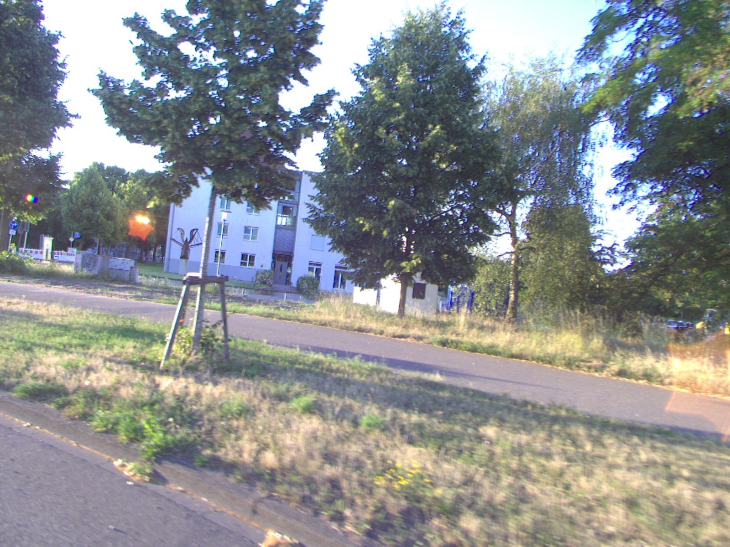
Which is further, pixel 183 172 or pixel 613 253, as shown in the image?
pixel 613 253

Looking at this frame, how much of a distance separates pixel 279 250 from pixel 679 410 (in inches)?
1710

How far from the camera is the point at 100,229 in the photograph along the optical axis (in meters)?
53.3

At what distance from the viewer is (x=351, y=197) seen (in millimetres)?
12852

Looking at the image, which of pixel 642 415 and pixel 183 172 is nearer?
pixel 183 172

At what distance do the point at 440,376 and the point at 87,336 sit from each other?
5814 mm

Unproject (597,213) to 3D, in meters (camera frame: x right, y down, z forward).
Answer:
(9.51, -2.39, 19.05)

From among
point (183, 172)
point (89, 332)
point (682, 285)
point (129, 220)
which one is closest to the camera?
point (183, 172)

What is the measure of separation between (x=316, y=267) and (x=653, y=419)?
43.1m

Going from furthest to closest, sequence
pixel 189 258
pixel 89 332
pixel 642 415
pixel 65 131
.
pixel 189 258, pixel 65 131, pixel 89 332, pixel 642 415

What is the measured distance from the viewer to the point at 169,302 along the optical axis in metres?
14.5

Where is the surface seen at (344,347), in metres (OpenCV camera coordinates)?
(-0.45, 1.54, 9.77)

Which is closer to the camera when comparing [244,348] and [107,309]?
[244,348]

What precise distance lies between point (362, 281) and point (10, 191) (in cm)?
1691

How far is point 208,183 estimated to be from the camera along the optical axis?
5670 mm

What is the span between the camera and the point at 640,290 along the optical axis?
69.1 ft

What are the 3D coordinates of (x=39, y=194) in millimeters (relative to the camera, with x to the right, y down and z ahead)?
(-14464, -3366, 19425)

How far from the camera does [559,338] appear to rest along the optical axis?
12182 millimetres

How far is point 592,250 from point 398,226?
1166cm

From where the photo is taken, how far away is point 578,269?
17789 millimetres

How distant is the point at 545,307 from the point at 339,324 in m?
9.27

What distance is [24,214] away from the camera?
20.4 m

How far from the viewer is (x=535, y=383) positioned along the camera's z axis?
319 inches
